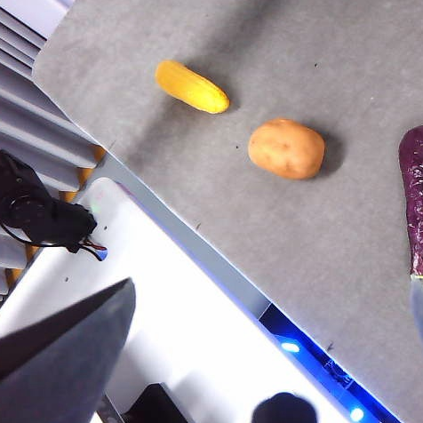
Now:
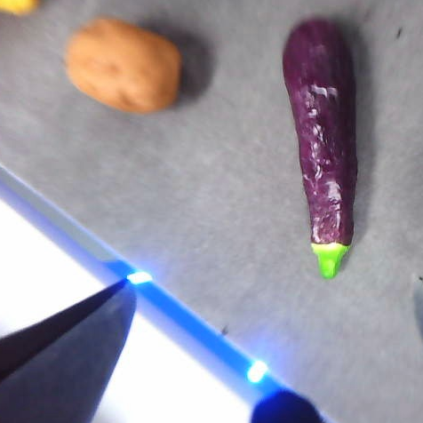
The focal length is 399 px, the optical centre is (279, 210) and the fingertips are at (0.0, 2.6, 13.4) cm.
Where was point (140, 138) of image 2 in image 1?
[283, 198]
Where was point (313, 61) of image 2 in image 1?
[422, 150]
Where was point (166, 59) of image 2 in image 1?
[319, 144]
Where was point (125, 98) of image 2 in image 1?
[289, 166]
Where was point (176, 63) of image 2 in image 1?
[323, 148]
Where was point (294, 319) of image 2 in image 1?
[389, 341]
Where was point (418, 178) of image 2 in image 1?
out of view
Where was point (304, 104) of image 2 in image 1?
[413, 176]
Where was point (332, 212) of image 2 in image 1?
out of view
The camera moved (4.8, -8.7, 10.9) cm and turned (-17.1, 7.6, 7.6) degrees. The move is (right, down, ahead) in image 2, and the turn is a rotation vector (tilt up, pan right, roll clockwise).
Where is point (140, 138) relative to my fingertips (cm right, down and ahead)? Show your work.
Same point in image 1: (283, 198)
Lens distortion: small
With the camera's turn undone = (283, 198) rotated by (17.1, -7.6, -7.6) degrees = (218, 77)
Shift in x = 218 - 140 = 78 px
Pixels from centre = 218 - 279 = -61 px
Depth = (focal length * move right - pixels from centre * move ahead) / shift = (399 * 4.8 - (-61) * 10.9) / 78 = (1915.2 - (-664.9)) / 78 = 2580.1 / 78 = 33.1 cm
Right of the camera ~ -11.4 cm
Down from the camera ~ -5.9 cm
From the fingertips = (right, down, depth) - fingertips = (-11.4, -5.9, 33.1) - (0.0, 2.6, 13.4) = (-11.4, -8.5, 19.7) cm
Between the fingers? no
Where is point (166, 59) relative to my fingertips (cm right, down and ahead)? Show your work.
Same point in image 1: (319, 144)
Lens distortion: small
With the camera's turn undone = (319, 144) rotated by (17.1, -7.6, -7.6) degrees = (249, 10)
Shift in x = 249 - 166 = 83 px
Pixels from centre = 249 - 279 = -30 px
Depth = (focal length * move right - pixels from centre * move ahead) / shift = (399 * 4.8 - (-30) * 10.9) / 83 = (1915.2 - (-327)) / 83 = 2242.2 / 83 = 27.0 cm
Right of the camera ~ -7.6 cm
Down from the camera ~ -10.1 cm
From the fingertips = (right, down, depth) - fingertips = (-7.6, -10.1, 27.0) - (0.0, 2.6, 13.4) = (-7.6, -12.7, 13.6) cm
Between the fingers? no
